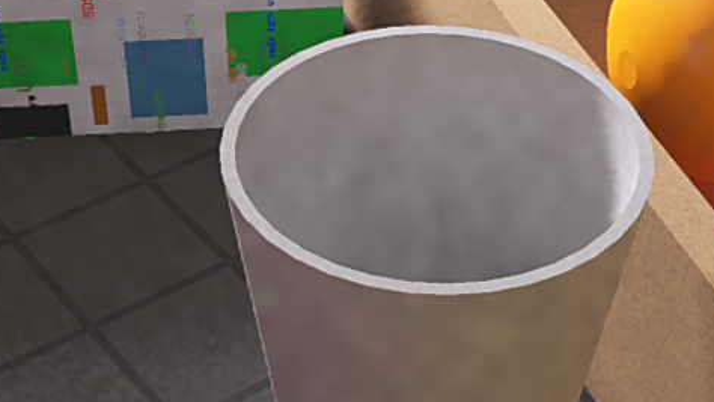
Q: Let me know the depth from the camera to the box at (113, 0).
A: About 48.9 centimetres
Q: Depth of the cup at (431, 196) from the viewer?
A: About 40.5 centimetres
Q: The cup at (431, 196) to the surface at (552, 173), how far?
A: About 3.3 centimetres
